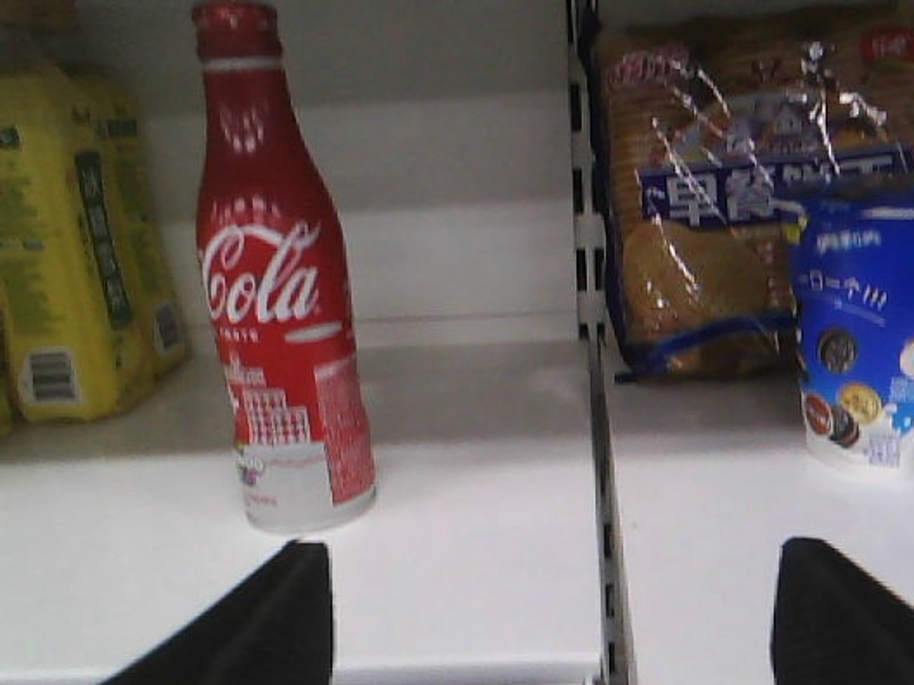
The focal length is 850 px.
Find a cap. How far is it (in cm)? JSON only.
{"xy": [232, 30], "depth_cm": 28.4}
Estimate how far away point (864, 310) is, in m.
0.32
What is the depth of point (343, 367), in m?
0.33
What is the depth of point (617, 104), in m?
0.45
